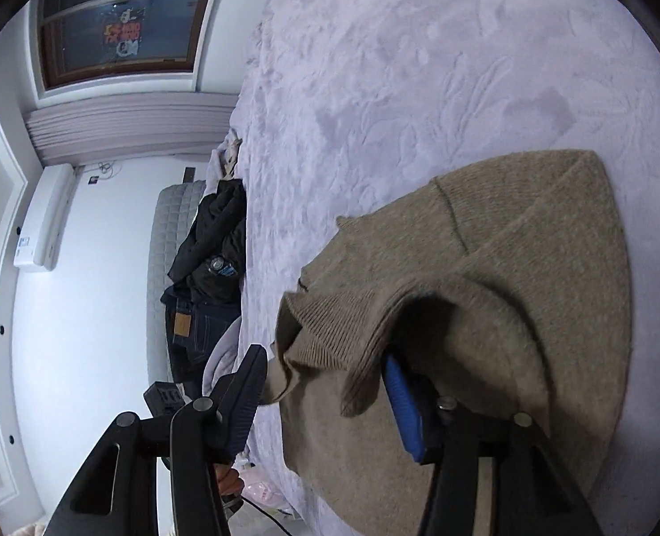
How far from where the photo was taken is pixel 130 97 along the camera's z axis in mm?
1207

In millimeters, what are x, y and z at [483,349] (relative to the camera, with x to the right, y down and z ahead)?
(65, 34, 99)

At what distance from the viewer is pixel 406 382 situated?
0.090 m

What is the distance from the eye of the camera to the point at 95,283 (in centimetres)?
134.4

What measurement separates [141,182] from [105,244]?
0.602 metres

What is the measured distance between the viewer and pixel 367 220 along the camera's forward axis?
0.191 m

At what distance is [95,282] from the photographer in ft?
4.416

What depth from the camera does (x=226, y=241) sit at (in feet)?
2.446

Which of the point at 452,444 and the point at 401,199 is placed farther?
the point at 401,199

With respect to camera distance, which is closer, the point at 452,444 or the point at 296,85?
the point at 452,444

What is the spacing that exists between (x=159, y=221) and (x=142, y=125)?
2.583 feet

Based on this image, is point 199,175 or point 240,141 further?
point 199,175

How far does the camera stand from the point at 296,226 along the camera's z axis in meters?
0.365

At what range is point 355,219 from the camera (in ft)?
0.683

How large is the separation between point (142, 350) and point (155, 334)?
25.8 centimetres

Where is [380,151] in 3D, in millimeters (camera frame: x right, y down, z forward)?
(36, -84, 183)

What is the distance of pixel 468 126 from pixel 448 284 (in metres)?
0.084
